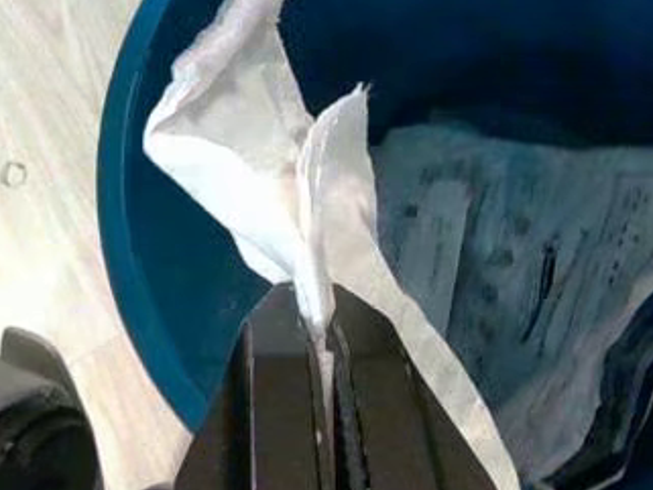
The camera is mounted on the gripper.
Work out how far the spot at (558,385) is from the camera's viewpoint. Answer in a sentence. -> In this image, the depth of the spot at (558,385) is roughly 41.6 cm.
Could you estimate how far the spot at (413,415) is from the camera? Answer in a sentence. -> The camera depth at the spot at (413,415) is 8.1 cm.
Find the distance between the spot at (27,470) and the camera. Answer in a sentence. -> Along the camera's viewing axis, the spot at (27,470) is 29.7 cm out.
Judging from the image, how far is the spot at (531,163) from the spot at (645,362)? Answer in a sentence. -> As the crow flies, the spot at (531,163) to the spot at (645,362) is 20.9 cm.
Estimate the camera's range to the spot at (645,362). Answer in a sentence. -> From where the picture was taken, the spot at (645,362) is about 32.3 cm away.
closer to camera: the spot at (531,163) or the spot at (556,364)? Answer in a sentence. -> Checking the spot at (531,163) against the spot at (556,364), the one with less depth is the spot at (556,364).
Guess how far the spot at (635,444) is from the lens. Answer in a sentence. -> Looking through the camera, the spot at (635,444) is about 31.8 cm away.
